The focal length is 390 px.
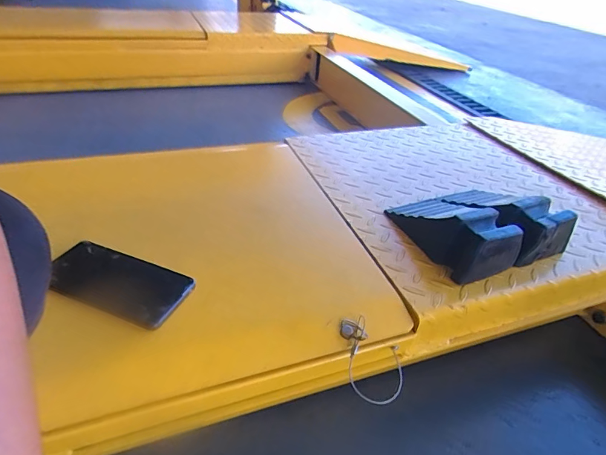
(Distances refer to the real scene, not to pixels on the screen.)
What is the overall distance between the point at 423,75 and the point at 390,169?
132.9cm

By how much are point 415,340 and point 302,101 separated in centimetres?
130.3

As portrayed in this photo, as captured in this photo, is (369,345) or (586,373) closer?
(369,345)

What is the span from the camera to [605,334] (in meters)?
0.66

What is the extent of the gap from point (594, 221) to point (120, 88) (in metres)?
1.53

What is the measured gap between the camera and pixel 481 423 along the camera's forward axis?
53.9cm

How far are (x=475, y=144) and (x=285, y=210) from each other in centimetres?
47.0

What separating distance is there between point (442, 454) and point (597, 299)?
0.31 m

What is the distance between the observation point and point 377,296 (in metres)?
0.45

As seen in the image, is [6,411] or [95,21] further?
[95,21]

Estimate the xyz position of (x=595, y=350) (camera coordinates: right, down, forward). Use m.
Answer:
(0.479, 0.201, 0.646)

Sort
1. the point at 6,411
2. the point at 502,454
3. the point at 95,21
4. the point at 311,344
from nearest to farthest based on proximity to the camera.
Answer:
the point at 6,411, the point at 311,344, the point at 502,454, the point at 95,21

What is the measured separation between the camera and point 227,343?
408 mm

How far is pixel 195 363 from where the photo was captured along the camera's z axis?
39.1 centimetres

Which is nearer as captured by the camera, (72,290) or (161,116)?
(72,290)

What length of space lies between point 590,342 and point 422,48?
222.4 centimetres

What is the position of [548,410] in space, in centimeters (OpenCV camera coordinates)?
(34.8, 25.9, 55.9)

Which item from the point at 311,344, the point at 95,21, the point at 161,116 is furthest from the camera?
the point at 95,21

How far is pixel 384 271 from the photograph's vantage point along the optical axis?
495mm

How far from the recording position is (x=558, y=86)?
1.93m

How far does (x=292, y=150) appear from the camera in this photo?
754 millimetres

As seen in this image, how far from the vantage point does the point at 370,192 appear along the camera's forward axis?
25.55 inches

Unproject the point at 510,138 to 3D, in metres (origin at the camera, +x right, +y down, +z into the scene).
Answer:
(0.444, -0.191, 0.844)
